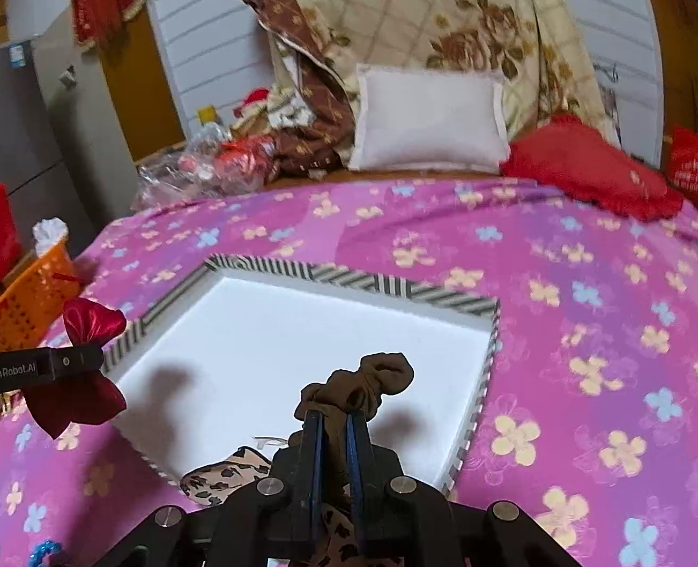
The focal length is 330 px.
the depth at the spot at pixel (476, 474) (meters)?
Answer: 0.168 meters or so.
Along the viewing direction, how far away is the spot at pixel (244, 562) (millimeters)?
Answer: The spot at pixel (244, 562) sits about 42 millimeters away.
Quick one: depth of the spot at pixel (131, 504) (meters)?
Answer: About 0.166 meters from the camera.
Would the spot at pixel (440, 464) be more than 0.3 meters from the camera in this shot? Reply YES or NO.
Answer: NO.
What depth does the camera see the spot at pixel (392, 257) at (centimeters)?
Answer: Approximately 38.4 centimeters.
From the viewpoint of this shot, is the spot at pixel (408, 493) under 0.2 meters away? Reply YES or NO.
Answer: YES.
